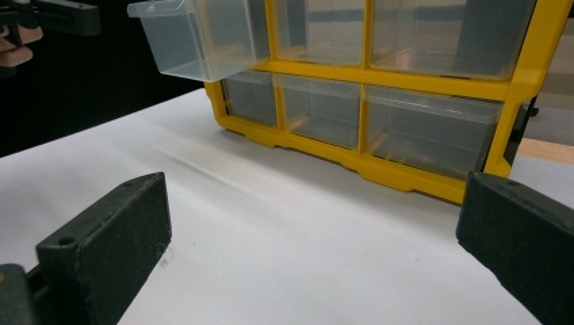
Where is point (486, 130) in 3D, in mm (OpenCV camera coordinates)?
(166, -26, 241)

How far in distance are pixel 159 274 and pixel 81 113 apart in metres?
1.043

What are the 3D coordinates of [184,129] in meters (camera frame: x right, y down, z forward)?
(-0.177, -0.058, 0.512)

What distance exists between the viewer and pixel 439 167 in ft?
0.938

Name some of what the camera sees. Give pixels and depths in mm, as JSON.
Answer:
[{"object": "drawer", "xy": [192, 35], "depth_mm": 292}]

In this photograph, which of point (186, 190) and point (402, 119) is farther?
point (186, 190)

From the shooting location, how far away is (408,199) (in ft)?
0.971

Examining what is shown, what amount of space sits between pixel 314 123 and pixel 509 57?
20.4 centimetres

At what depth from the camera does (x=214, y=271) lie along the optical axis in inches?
9.53

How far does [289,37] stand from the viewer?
33.4 cm

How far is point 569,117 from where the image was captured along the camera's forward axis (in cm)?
105.9

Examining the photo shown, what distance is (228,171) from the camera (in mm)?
377

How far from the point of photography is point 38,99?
0.906 meters

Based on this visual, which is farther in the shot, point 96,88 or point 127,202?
point 96,88

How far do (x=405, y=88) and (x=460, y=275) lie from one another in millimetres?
159

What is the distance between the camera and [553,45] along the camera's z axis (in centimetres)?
19.1

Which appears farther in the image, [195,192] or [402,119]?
[195,192]

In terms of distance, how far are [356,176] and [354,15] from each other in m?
0.168
